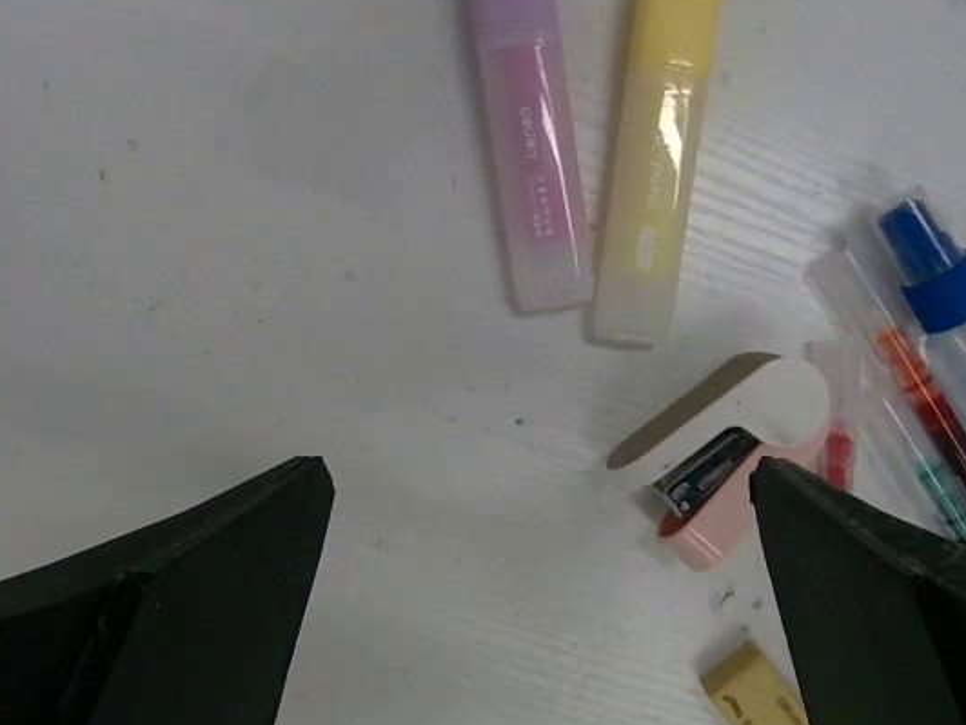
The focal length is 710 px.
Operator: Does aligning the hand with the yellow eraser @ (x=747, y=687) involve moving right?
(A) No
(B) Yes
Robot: B
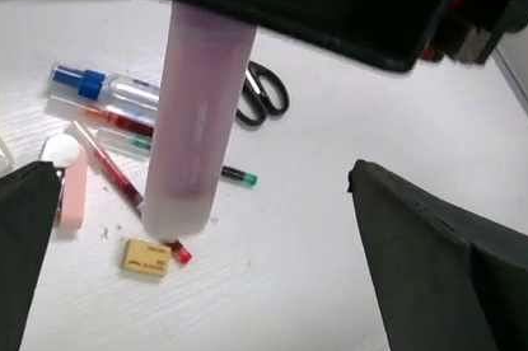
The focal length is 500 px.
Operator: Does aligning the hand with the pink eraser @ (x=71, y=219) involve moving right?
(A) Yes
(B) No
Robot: B
